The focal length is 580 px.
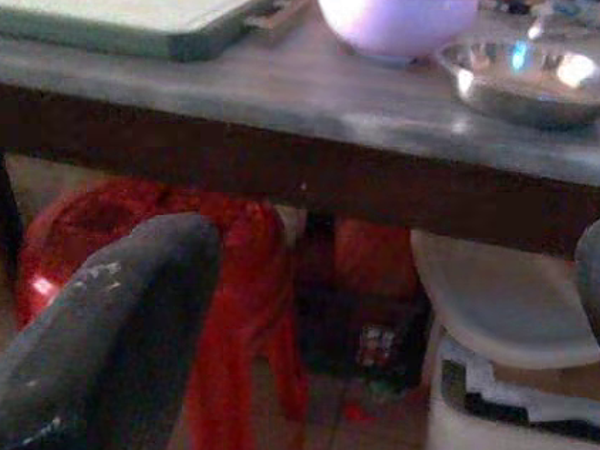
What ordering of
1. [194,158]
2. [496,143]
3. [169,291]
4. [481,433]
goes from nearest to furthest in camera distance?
[169,291], [496,143], [194,158], [481,433]

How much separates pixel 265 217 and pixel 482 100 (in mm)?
413

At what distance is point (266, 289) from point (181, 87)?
330 mm

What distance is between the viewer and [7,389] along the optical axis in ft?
0.20

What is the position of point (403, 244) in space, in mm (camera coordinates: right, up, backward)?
(176, -33, -968)

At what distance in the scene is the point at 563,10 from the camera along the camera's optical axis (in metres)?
0.72

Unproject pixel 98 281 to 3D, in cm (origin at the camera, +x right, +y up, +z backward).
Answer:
(-2.4, -0.7, -7.4)

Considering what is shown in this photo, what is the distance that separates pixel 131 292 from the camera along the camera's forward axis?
7.3cm

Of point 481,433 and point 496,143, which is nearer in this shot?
point 496,143

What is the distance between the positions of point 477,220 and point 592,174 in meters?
0.08

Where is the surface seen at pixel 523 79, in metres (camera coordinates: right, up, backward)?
(0.176, 0.115, -0.437)

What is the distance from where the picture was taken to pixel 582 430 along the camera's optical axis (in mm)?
768

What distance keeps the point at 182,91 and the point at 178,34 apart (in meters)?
0.06

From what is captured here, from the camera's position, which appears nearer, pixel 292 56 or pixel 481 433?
pixel 292 56

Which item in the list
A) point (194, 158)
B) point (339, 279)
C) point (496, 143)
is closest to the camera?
point (496, 143)

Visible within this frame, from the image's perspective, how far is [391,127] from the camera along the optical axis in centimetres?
36.3

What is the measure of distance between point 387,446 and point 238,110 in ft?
2.59

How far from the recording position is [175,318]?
8.3 centimetres

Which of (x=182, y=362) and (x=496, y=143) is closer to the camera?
(x=182, y=362)

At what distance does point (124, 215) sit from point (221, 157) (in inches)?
12.92

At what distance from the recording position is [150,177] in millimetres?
436

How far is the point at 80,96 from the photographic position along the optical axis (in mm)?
402

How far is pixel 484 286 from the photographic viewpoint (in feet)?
2.92
